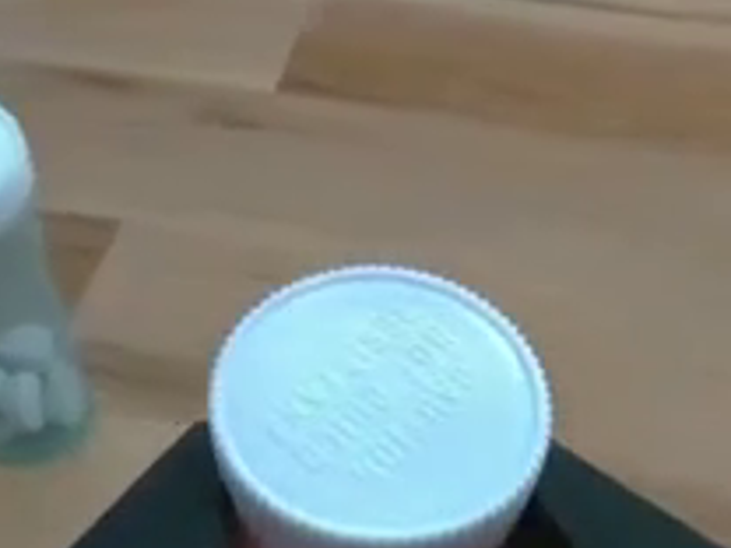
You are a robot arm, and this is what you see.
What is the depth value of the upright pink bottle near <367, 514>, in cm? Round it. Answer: That's 8 centimeters.
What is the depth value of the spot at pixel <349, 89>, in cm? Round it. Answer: That's 26 centimeters.
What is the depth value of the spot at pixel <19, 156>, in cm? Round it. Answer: That's 15 centimeters.
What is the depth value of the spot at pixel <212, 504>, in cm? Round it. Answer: That's 9 centimeters.
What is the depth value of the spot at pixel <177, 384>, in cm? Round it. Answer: That's 20 centimeters.
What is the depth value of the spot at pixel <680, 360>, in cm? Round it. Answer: That's 21 centimeters.
